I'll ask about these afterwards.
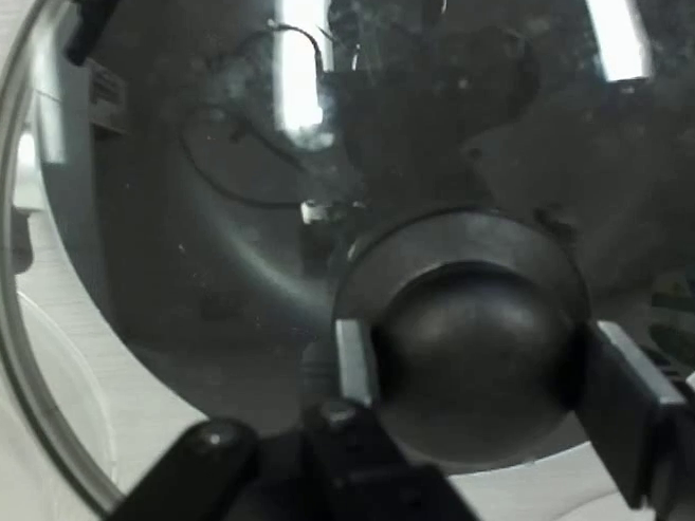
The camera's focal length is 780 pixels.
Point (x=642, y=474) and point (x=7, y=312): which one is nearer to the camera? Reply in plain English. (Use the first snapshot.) That's point (x=642, y=474).
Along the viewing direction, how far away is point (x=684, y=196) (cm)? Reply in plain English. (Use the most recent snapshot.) Estimated at 21.4 centimeters.
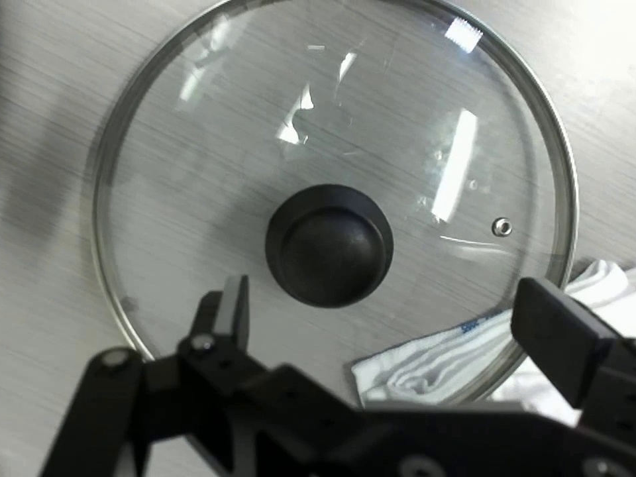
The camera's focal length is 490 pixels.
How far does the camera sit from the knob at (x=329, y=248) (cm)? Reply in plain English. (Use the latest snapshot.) It's about 20.1 centimeters away.
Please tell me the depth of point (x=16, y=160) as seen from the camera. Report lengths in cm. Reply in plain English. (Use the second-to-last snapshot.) Its depth is about 21.1 centimeters.
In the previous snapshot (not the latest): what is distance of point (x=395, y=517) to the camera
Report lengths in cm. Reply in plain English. It's about 9.4 centimeters away.
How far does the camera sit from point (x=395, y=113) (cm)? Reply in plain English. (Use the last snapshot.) I'd estimate 24.9 centimeters.
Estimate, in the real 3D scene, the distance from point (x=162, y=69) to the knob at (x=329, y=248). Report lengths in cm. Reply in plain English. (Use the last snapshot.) It comes to 12.6 centimeters.
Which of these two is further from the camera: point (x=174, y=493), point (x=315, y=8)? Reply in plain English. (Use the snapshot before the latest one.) Point (x=315, y=8) is the more distant one.
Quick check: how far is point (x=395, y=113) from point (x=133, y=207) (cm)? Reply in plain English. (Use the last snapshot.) Approximately 14.6 centimeters.
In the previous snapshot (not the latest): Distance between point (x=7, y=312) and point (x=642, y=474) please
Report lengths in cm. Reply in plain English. Around 17.1 centimeters.
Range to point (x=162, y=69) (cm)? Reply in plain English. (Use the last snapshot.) Somewhere near 23.9 centimeters.
